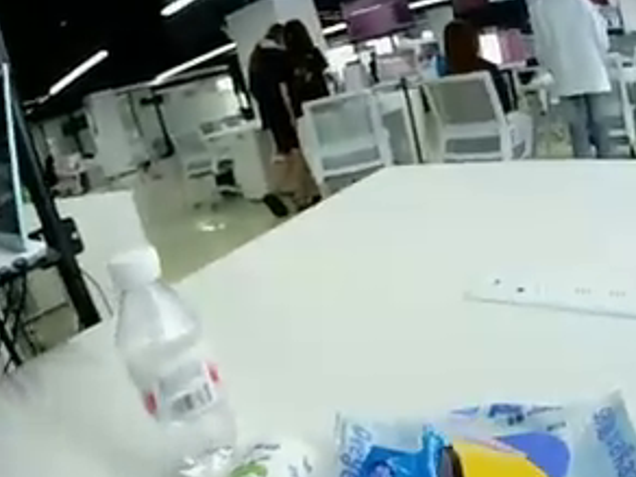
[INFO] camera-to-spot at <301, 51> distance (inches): 127.6
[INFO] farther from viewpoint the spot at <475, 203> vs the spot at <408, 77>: spot at <408, 77>
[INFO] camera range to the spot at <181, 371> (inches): 10.8
